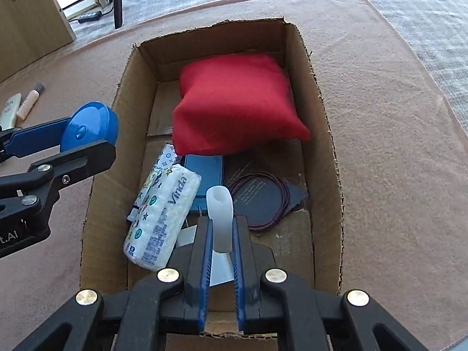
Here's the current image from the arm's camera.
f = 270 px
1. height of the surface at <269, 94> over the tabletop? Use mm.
Around 59mm
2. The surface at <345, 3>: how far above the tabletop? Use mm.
Around 0mm
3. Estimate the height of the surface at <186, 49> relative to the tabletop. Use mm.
Around 44mm
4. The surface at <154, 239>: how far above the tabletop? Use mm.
Around 59mm
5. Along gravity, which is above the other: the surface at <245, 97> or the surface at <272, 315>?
The surface at <272, 315>
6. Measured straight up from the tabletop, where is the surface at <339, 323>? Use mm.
Around 135mm
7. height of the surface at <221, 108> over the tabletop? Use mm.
Around 62mm
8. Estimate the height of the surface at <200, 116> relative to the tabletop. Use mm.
Around 60mm
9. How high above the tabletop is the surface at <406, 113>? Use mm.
Around 0mm
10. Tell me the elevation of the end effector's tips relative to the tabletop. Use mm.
Around 88mm
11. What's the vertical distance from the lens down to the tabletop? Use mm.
Around 217mm
